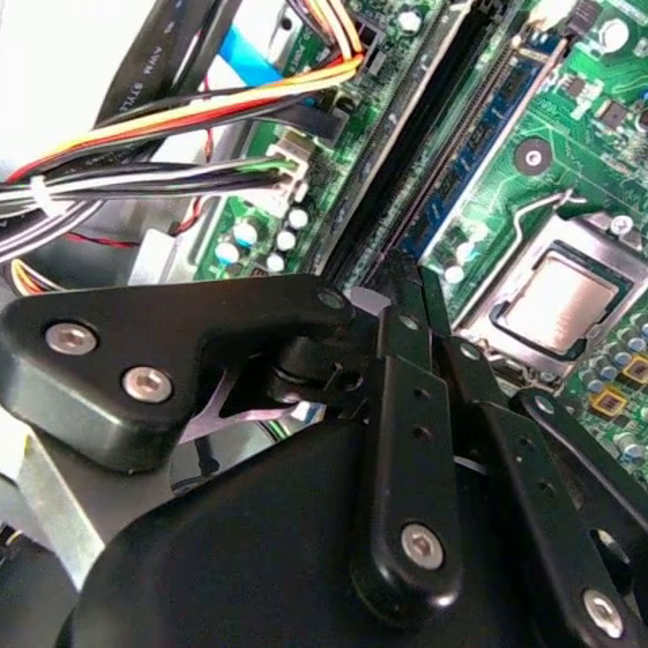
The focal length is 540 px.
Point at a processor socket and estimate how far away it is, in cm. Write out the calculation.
Position in the image: (548, 304)
Endpoints: (502, 356), (609, 236)
Apparent size = sqrt((609 - 502)**2 + (356 - 236)**2) = 161 px
Real size ~ 5.6 cm
Distance from the camera = focal length * real size / apparent size = 540 * 5.6 / 161 = 18.8 cm
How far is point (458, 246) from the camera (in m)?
0.185
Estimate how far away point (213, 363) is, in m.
0.096
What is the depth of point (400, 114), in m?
0.146
